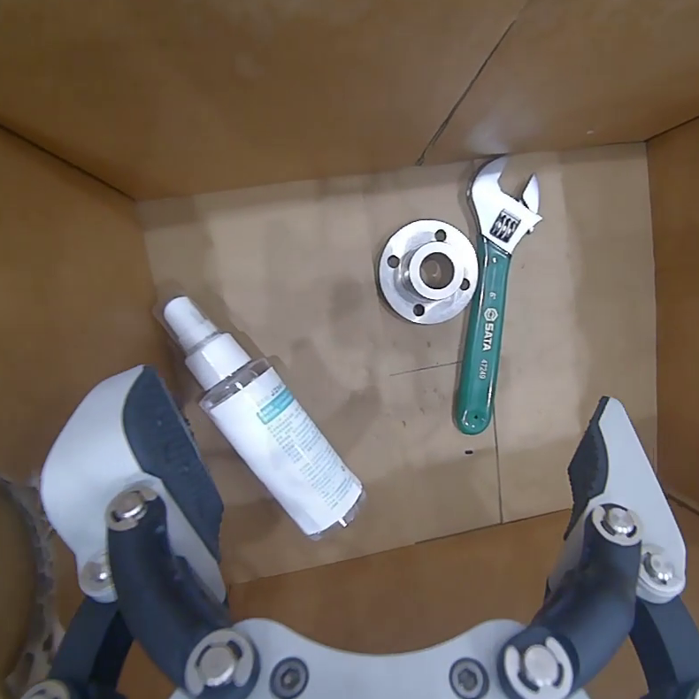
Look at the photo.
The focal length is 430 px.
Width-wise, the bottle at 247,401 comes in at 0.034m.
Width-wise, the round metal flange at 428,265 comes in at 0.053m.
